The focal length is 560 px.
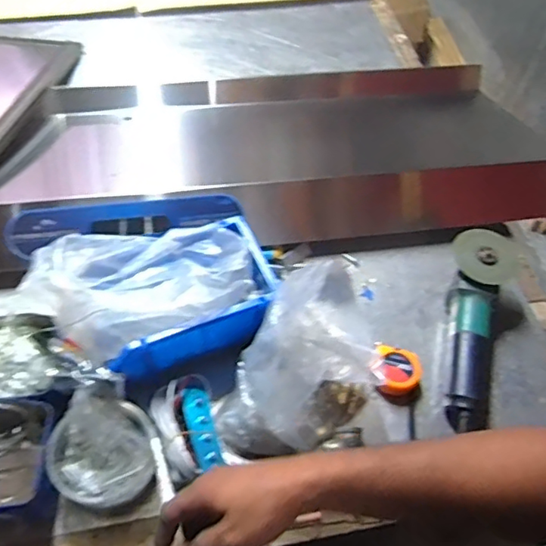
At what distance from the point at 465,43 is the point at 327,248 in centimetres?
214.8

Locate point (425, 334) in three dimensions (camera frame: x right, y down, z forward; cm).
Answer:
(23.6, 9.5, 86.4)

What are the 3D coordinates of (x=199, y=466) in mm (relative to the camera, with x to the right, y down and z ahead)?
(-88, 231, 665)

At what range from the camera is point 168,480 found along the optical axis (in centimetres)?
69.2

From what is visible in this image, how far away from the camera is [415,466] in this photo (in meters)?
0.446

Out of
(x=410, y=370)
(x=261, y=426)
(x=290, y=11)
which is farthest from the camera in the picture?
(x=290, y=11)

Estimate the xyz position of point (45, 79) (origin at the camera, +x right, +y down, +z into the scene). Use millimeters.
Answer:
(-448, -381, 1100)

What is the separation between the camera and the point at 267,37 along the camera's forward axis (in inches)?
50.09

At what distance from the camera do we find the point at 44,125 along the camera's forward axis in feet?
3.426

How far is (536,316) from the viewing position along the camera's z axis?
912 millimetres

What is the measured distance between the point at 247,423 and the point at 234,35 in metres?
0.942

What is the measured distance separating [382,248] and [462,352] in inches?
9.42

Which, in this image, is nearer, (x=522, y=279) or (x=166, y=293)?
(x=166, y=293)

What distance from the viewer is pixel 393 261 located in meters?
0.935

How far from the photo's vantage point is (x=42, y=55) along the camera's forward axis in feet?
3.669

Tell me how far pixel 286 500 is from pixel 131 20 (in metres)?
1.125

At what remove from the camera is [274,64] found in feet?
3.940

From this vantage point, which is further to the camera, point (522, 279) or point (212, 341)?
point (522, 279)

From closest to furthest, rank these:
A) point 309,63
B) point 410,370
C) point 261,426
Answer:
point 261,426, point 410,370, point 309,63

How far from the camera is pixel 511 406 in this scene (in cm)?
81.7

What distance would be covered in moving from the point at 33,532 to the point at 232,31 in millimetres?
1088

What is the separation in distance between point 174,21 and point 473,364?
1005 mm

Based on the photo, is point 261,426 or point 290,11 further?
point 290,11
